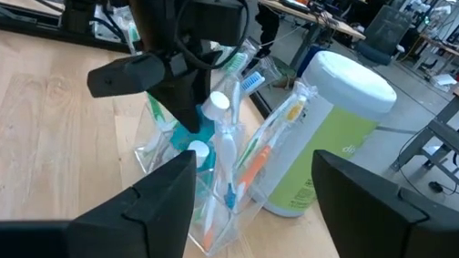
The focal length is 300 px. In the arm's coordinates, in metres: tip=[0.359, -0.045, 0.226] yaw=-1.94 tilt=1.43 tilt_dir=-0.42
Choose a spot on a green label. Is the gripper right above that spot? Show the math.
Green label: at (332, 128)
Going straight down, the gripper lands: below the picture
Offset right in the picture ≈ 0.141 m
Offset up in the picture ≈ 0.194 m
Picture right, in the arm's axes = (cos(yaw), sin(yaw)) = (cos(-1.94), sin(-1.94)) = (-0.361, -0.933)
Picture up, in the arm's axes = (-sin(yaw), cos(yaw)) = (0.933, -0.361)
Move = offset right × picture right + offset up × picture up = 0.141 × (-0.361, -0.933) + 0.194 × (0.933, -0.361) = (0.130, -0.202) m
New position = tip + move = (0.359, -0.045) + (0.130, -0.202) = (0.489, -0.247) m
Distance to move = √(0.130² + (-0.202)²) = 0.240 m
Lined up (within 0.02 m)? 0.240 ≥ 0.02, so no
